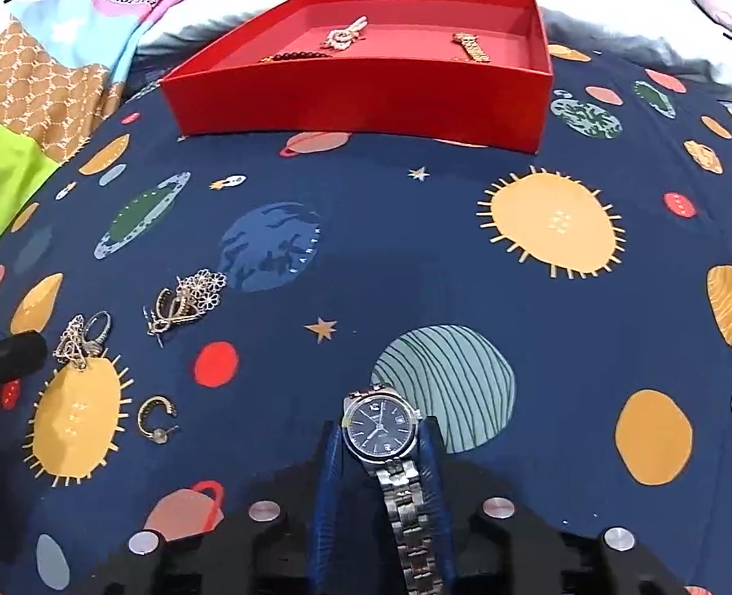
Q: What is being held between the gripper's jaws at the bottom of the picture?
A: It is a wristwatch with a metal link band.
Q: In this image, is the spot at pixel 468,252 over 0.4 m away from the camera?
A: no
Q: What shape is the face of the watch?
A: Round
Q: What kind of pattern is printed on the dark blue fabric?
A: It has a space pattern of colorful planets, suns and stars.
